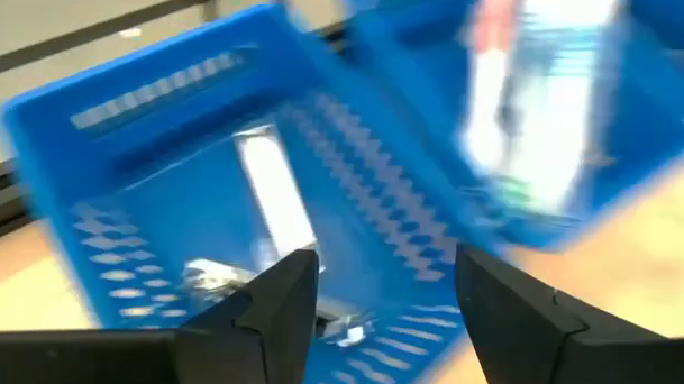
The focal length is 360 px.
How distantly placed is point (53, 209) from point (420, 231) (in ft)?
0.417

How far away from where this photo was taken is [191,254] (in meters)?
0.164

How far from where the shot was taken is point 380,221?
0.176 meters

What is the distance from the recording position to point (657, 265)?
0.617 ft

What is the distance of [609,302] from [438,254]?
10.2cm

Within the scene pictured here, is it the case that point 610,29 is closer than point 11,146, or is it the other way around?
point 11,146

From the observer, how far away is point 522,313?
6.9cm

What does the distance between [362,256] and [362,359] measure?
47 millimetres

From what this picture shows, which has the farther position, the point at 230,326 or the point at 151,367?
the point at 230,326

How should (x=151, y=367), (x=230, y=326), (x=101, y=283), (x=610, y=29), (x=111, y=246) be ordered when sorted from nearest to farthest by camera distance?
(x=151, y=367) → (x=230, y=326) → (x=101, y=283) → (x=111, y=246) → (x=610, y=29)

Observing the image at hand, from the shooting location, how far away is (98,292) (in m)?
0.105

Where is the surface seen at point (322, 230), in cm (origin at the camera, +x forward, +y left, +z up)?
(17.4, 0.9, -1.8)

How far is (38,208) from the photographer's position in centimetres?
10.9

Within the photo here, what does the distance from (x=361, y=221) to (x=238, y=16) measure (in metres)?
0.105

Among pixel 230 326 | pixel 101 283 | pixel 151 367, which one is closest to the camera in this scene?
pixel 151 367

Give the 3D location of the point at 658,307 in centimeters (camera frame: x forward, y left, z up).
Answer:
(17.8, -16.1, -5.8)

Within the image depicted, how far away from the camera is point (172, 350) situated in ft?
0.118

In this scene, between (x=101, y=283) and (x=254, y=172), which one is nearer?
(x=101, y=283)

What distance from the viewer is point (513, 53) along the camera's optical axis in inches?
7.07

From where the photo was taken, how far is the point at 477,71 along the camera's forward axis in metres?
0.188

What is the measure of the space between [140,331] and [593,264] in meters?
0.212

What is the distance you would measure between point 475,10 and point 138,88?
0.578ft

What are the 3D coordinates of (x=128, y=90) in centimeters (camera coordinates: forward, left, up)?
(14.3, 8.3, 4.0)
